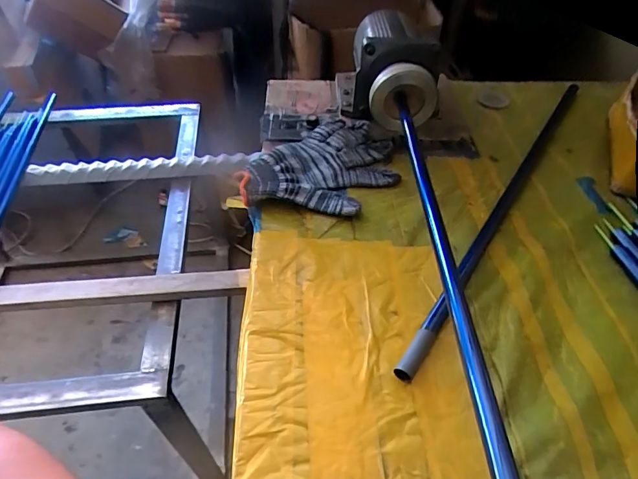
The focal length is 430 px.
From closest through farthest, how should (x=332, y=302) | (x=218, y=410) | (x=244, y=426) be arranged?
(x=244, y=426) → (x=332, y=302) → (x=218, y=410)

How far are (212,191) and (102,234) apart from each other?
0.439 metres

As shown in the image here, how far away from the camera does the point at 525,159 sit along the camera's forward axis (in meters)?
0.511

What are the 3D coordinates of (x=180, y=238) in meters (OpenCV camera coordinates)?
(-0.236, -0.002, 0.735)

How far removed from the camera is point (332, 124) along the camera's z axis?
1.715 feet

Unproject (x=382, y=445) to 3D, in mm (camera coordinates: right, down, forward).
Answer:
(45, 146, 306)

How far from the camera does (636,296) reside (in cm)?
39.9

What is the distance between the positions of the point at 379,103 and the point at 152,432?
86.8 cm

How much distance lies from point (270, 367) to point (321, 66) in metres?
0.817

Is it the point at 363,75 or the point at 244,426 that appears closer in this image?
the point at 244,426

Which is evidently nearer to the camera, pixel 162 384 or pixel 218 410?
pixel 162 384

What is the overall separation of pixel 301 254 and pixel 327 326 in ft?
0.264

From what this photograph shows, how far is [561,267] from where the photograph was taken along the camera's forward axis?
0.413 meters

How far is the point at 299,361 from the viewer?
34.6 cm

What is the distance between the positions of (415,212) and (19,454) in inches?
14.52

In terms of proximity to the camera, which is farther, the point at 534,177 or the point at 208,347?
the point at 208,347

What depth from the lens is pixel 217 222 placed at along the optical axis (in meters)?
1.349

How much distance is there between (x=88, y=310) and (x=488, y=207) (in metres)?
1.048

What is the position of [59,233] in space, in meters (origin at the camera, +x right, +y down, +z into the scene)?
(-0.855, -0.018, 1.424)

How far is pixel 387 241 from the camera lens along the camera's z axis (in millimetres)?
424

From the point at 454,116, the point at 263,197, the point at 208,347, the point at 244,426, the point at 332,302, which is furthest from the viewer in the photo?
the point at 208,347

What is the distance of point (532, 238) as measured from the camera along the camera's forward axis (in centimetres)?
42.9

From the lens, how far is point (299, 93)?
0.612 meters
